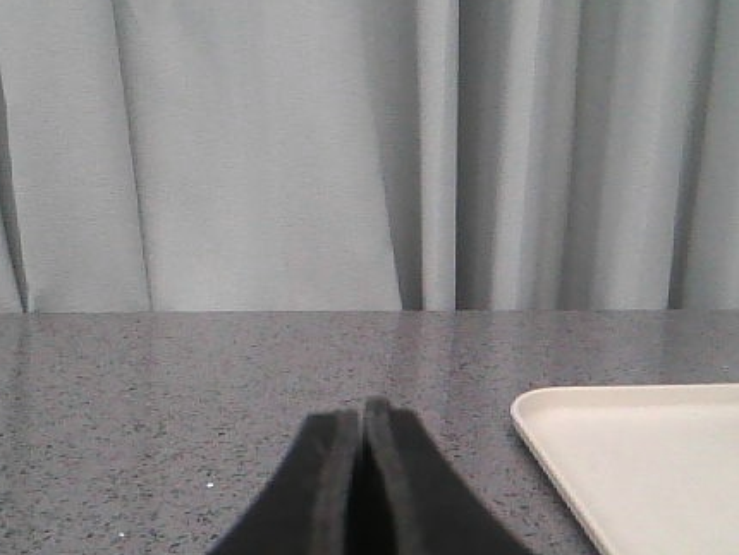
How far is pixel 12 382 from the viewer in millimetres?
488

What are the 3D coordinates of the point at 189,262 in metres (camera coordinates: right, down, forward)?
(-0.135, -0.012, 0.631)

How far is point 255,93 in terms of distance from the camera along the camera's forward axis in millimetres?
605

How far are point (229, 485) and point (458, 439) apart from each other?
11.8 cm

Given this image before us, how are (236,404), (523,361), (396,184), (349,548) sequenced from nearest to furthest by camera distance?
(349,548)
(236,404)
(523,361)
(396,184)

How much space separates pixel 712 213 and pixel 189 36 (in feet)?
1.432

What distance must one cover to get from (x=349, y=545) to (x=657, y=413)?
39.4cm

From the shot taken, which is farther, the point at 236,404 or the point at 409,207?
the point at 409,207

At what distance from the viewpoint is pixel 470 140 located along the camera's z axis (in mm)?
659

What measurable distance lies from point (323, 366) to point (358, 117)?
198mm

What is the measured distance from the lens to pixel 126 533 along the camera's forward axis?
333 mm

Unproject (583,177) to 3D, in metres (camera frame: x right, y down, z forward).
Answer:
(0.172, -0.080, 0.679)

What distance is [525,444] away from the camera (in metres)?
0.419

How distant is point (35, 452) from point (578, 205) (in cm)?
45.6

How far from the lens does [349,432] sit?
0.112 m

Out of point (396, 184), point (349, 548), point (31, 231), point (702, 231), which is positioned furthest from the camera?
point (702, 231)

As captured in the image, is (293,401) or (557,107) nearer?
(293,401)

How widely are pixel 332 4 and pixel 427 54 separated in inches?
3.06

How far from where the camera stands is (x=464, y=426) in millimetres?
439

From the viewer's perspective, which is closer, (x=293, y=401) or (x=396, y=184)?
(x=293, y=401)

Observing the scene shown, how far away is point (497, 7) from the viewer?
636mm

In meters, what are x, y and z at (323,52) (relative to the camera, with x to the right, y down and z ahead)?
(-0.032, -0.160, 0.598)

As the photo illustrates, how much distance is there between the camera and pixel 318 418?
0.388 ft
